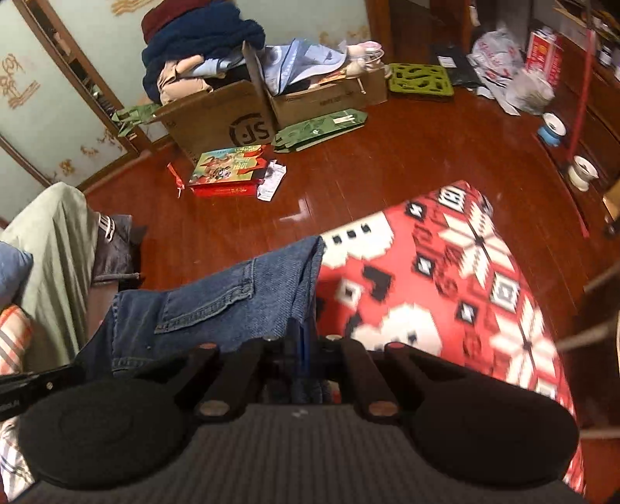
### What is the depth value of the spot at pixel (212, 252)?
Approximately 102.7 cm.

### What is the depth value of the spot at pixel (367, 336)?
Approximately 28.8 cm.

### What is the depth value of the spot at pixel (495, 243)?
Approximately 29.0 cm.

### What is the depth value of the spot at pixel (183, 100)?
Approximately 89.1 cm.

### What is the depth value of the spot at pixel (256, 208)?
Approximately 106.0 cm.

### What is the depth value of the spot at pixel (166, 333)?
Approximately 24.8 cm.

